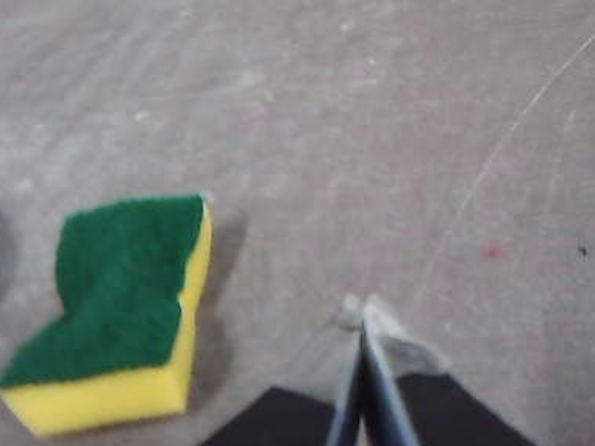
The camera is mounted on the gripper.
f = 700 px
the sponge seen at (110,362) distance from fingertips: 16 cm
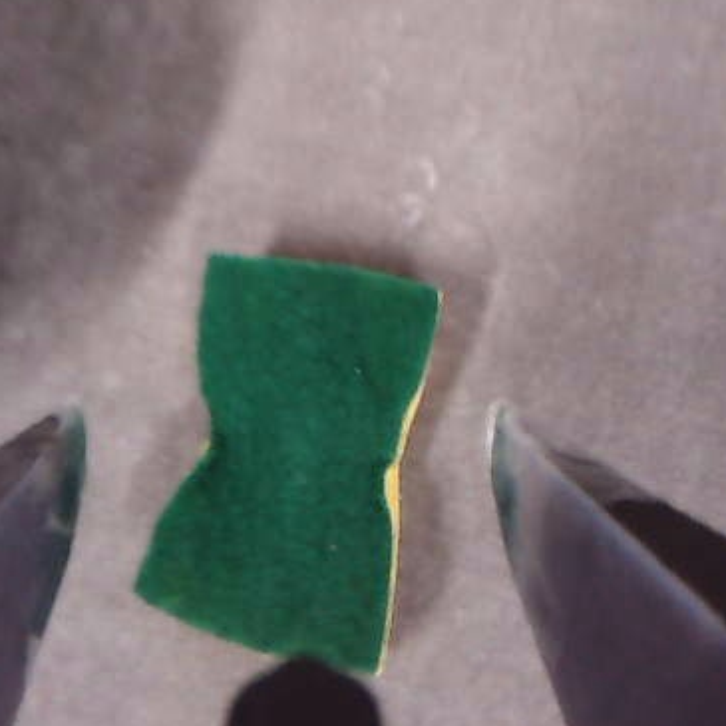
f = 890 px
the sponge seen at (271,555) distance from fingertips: 11 cm
